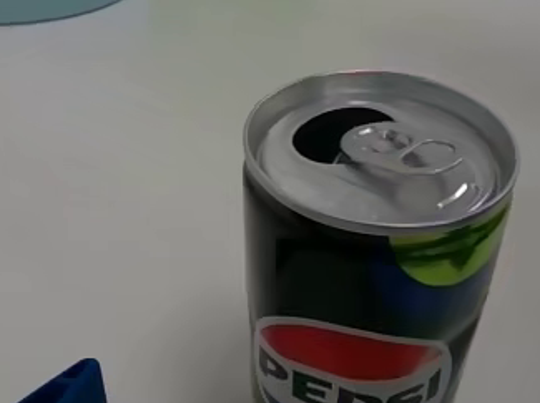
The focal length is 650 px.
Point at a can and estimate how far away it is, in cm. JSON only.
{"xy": [376, 294], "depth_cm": 11.6}
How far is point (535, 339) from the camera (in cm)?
22.1
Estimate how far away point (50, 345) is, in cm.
20.5
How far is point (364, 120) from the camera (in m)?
0.135
